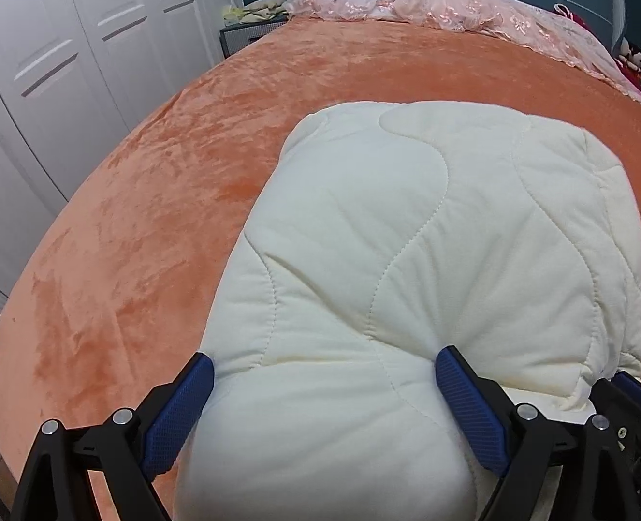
pixel [129, 303] vs pixel [300, 355], which is further away
Answer in JSON. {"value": "pixel [129, 303]"}
How far from the camera would you say pixel [436, 205] is, in meters? Round it. Answer in JSON. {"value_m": 0.11}
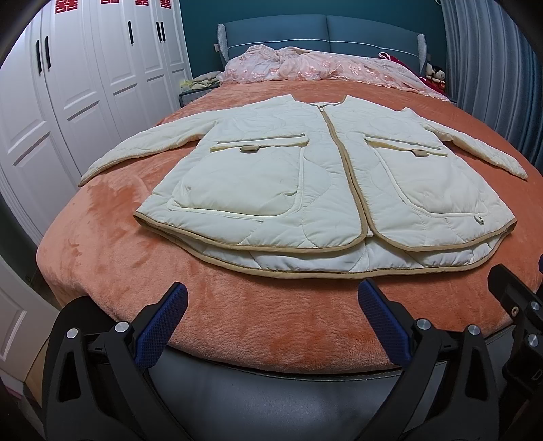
pixel [427, 208] vs pixel [291, 389], which is further away
Answer in JSON. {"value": "pixel [427, 208]"}
How far from the camera would you say pixel [276, 215] is, in meters? Round it. Answer in JSON. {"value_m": 0.19}
